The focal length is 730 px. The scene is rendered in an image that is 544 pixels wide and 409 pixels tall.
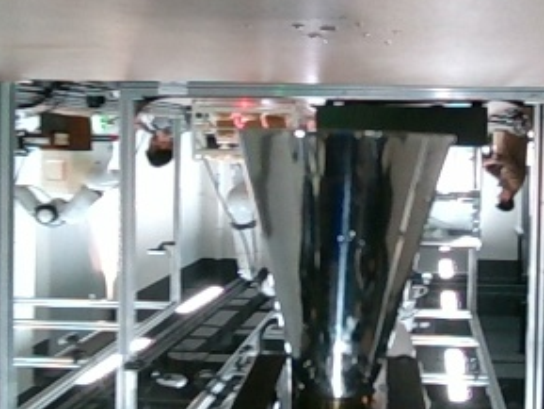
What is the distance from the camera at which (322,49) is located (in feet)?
2.771

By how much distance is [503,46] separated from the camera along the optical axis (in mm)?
750

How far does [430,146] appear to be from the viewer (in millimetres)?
131

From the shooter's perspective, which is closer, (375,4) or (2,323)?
(375,4)

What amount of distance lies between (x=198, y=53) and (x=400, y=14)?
0.391 meters

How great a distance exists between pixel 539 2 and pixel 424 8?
88 millimetres

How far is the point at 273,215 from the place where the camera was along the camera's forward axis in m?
0.132

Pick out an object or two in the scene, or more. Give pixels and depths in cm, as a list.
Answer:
- metal cup [347,240]: 12.6 cm

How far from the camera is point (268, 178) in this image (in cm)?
13.2

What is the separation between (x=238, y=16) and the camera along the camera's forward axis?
1.997ft

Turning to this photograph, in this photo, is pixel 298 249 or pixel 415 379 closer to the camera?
pixel 298 249

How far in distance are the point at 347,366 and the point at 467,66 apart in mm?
909

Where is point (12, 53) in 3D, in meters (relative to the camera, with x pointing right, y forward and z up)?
(-0.327, 0.971, 0.194)

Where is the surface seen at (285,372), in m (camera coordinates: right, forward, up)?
(0.003, 0.162, -0.036)

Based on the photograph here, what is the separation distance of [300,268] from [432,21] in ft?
1.713

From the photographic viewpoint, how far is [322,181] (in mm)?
126

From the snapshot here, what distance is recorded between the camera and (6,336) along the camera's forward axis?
156.3 centimetres

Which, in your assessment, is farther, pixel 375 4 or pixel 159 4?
pixel 159 4
